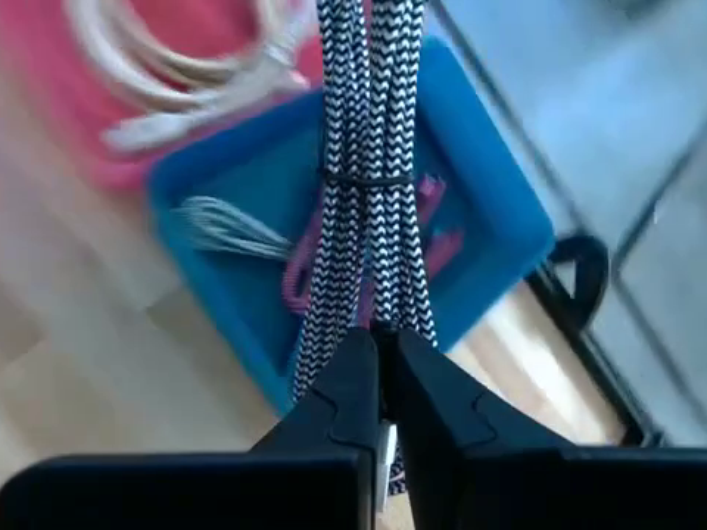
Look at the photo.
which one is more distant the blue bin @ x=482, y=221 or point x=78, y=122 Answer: blue bin @ x=482, y=221
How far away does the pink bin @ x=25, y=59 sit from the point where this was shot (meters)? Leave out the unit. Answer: 0.279
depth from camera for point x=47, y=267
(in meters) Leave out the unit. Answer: 0.263
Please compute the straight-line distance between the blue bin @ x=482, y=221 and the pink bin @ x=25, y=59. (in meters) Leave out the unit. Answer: 0.350
